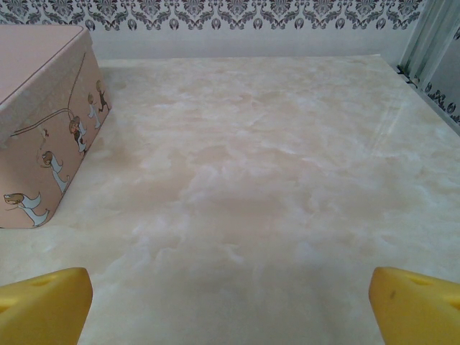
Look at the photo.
Query: If the image centre were the origin and the x-axis pointed right, would the lid's x value be negative or positive?
(A) positive
(B) negative
Result: B
Query: To close up the packing gap between the gripper and the lid, which direction should the lid be pushed, as seen from the camera, right or left?
(A) right
(B) left
Result: A
Query: To blur out the pink box seen at (54, 102) for privacy, which half of the image should I blur, right or left?
(A) left
(B) right
Result: A
Query: To centre the pink box seen at (54, 102) by extending the frame, which side should I extend, right or left?
(A) left
(B) right
Result: A
